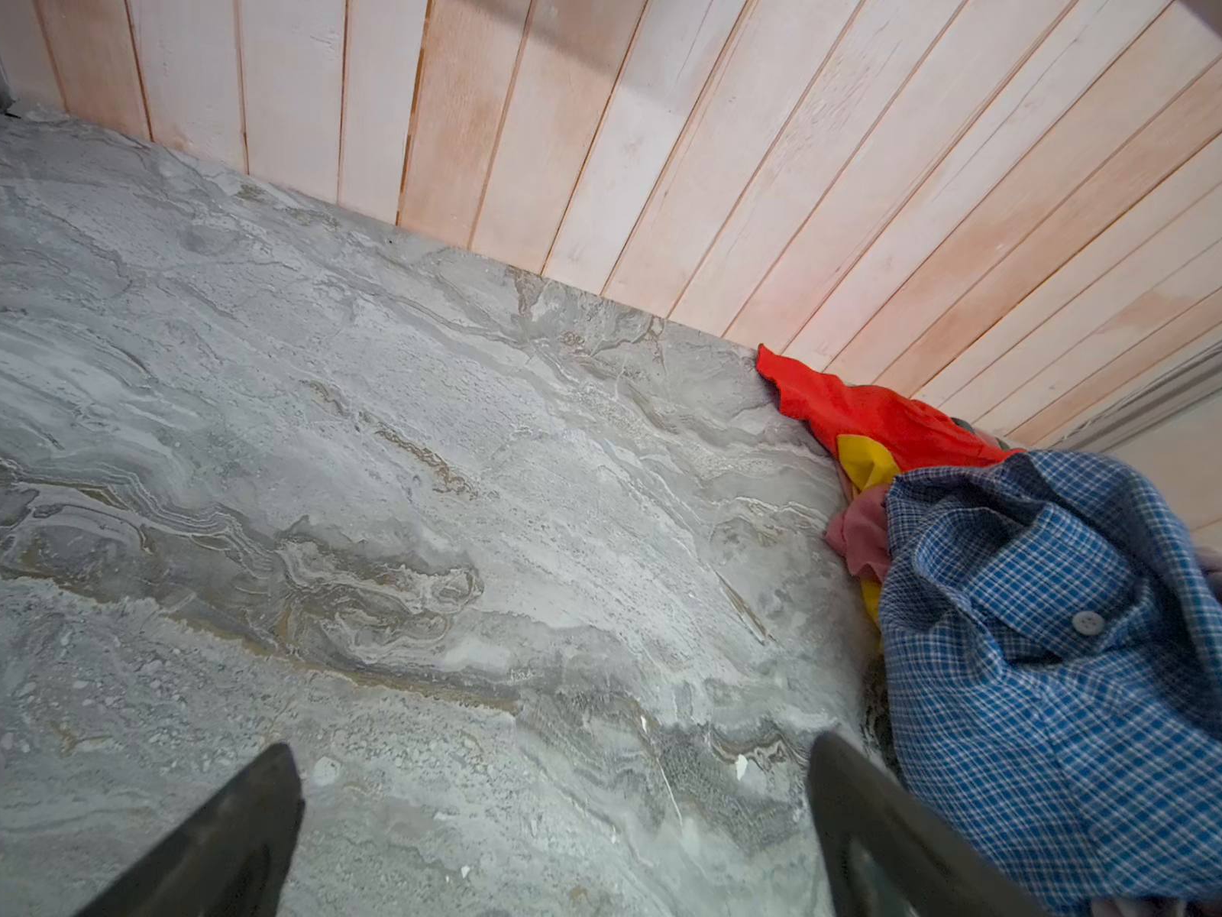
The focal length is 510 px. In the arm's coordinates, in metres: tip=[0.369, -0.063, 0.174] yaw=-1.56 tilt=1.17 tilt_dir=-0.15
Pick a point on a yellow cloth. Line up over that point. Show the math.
Yellow cloth: at (865, 464)
Where the gripper would land: (411, 850)
Error right in the image ≈ 0.339 m
Error up in the image ≈ 0.259 m
Image right, in the arm's axes = (cos(yaw), sin(yaw)) = (cos(-1.56), sin(-1.56)) = (0.011, -1.000)
Image up, in the arm's axes = (-sin(yaw), cos(yaw)) = (1.000, 0.011)
Move = error right × image right + error up × image up = 0.339 × (0.011, -1.000) + 0.259 × (1.000, 0.011) = (0.263, -0.336) m
Goal = tip + move = (0.369, -0.063) + (0.263, -0.336) = (0.632, -0.399) m
Distance to move = √(0.263² + (-0.336)²) = 0.427 m
Lined up before moving (within 0.02 m)? 0.427 ≥ 0.02, so no
